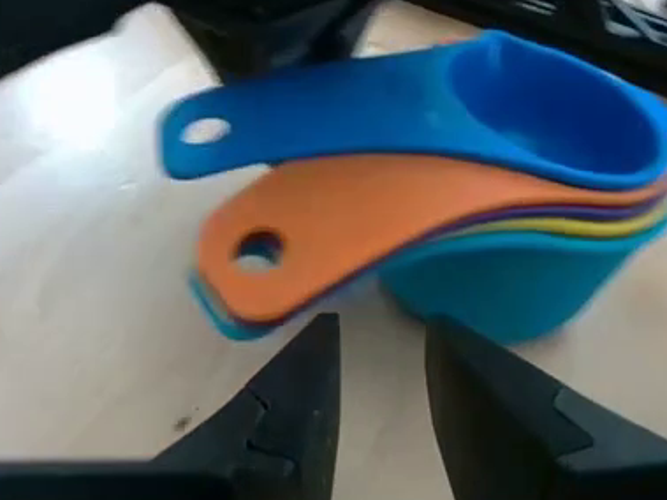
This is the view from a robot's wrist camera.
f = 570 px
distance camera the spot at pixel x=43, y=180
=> 18.8cm
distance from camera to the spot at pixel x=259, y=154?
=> 12.2cm
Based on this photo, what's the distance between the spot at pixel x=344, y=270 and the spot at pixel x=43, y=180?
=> 12.8cm
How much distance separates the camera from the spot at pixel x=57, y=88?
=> 22.5cm
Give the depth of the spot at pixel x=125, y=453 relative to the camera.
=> 13.2cm
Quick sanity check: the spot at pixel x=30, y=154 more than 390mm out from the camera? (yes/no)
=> No
